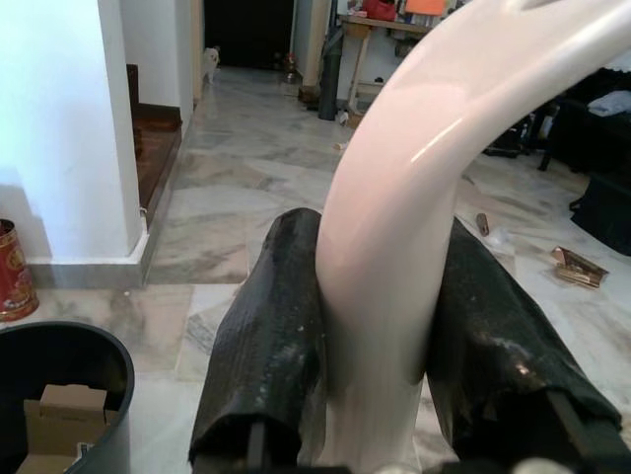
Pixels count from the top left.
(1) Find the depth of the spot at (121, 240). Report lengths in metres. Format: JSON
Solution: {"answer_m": 0.988}
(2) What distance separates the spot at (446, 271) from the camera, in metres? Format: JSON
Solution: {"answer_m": 0.067}
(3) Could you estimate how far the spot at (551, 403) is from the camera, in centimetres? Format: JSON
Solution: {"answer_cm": 6.9}
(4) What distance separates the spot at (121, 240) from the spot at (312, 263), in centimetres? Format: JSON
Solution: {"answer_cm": 104.9}
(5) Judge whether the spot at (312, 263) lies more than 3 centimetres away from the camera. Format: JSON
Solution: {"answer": true}
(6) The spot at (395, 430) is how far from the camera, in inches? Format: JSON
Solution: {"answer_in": 3.2}
